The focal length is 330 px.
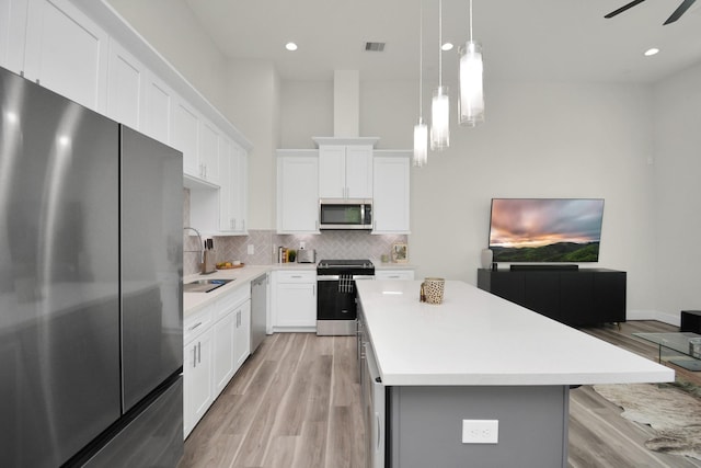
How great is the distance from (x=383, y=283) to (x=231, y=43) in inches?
143

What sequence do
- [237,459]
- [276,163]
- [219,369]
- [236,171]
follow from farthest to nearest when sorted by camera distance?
1. [276,163]
2. [236,171]
3. [219,369]
4. [237,459]

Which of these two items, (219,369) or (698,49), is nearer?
(219,369)

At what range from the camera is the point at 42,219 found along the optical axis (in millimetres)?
835

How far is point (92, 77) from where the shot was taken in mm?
1586

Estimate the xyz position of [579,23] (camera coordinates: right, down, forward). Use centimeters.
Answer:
(261, -239, 373)

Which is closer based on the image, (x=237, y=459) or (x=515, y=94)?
(x=237, y=459)

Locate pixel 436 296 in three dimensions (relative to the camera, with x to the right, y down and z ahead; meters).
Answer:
(0.54, 0.39, 2.06)

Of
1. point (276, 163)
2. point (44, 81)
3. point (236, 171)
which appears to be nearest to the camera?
point (44, 81)

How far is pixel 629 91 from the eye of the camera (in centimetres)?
521

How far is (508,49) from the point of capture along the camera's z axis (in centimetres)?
428

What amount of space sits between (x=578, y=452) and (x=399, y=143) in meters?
4.22

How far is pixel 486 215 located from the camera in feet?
17.0

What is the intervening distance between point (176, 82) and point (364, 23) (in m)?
2.31

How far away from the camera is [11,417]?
75cm

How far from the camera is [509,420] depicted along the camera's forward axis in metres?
1.13

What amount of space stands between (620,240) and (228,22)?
20.9ft

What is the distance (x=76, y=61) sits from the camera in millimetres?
1470

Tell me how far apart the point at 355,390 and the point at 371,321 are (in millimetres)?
1486

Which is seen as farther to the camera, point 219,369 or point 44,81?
point 219,369

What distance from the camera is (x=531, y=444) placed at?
1.13 m

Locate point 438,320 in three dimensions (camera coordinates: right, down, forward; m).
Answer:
(0.45, 0.44, 1.68)

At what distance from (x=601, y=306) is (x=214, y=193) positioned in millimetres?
5425
